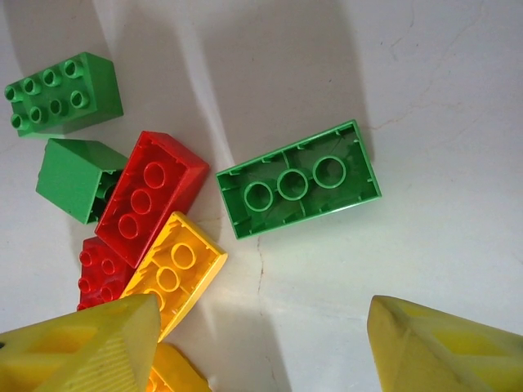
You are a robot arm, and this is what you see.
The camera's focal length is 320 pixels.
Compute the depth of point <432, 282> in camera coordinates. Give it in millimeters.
139

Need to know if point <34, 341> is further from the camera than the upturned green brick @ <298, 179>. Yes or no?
No

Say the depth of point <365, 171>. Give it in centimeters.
12.4

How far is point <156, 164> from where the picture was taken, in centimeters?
15.5

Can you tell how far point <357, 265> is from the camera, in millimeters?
149

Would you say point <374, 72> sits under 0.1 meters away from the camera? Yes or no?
No

